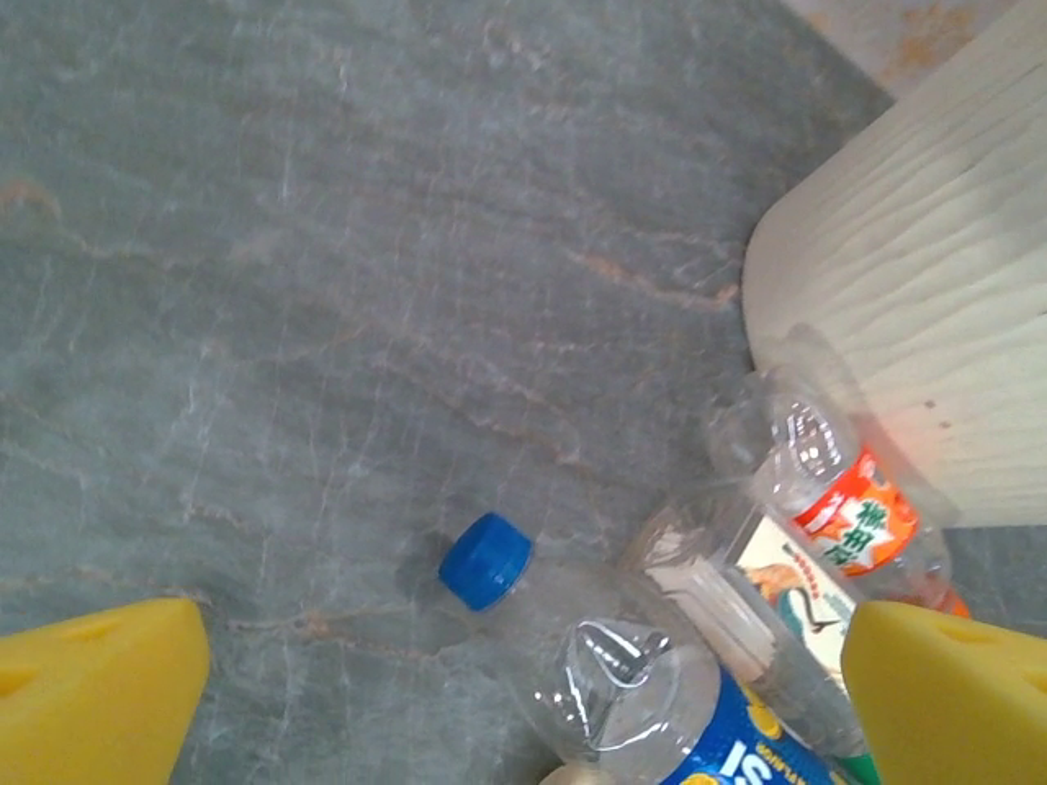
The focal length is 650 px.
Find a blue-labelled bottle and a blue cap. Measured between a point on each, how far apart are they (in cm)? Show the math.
Blue-labelled bottle: at (655, 704), depth: about 20.4 cm
Blue cap: at (486, 563), depth: about 20.6 cm
Gap in the image plane: about 7.0 cm
Depth gap = 20.6 - 20.4 = 0.2 cm
Total distance = sqrt(gap in the image plane^2 + depth gap^2) = sqrt(7.0^2 + 0.2^2) = 7.0 cm
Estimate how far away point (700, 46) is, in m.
0.412
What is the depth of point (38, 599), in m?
0.192
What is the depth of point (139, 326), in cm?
22.6
